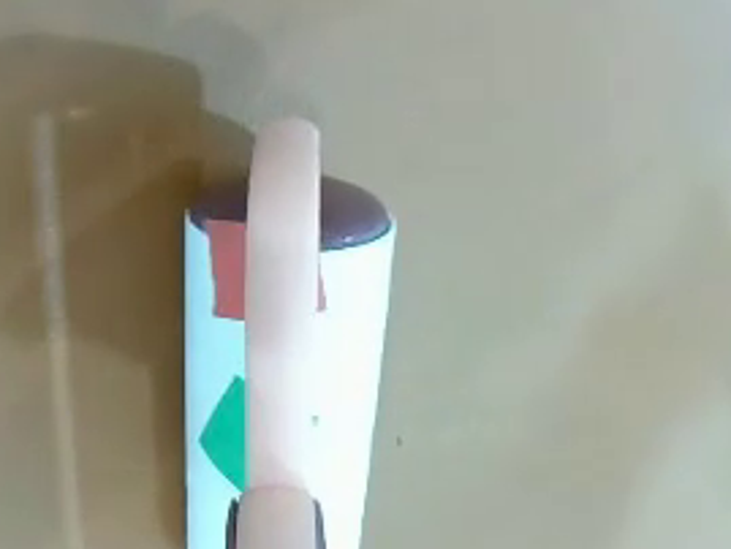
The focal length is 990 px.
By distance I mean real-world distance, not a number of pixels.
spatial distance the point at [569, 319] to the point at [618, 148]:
6 cm
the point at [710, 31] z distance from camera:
32 cm
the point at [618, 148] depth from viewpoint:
31 cm
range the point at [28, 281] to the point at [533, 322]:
17 cm
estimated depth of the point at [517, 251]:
29 cm
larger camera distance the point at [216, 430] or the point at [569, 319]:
The point at [569, 319]
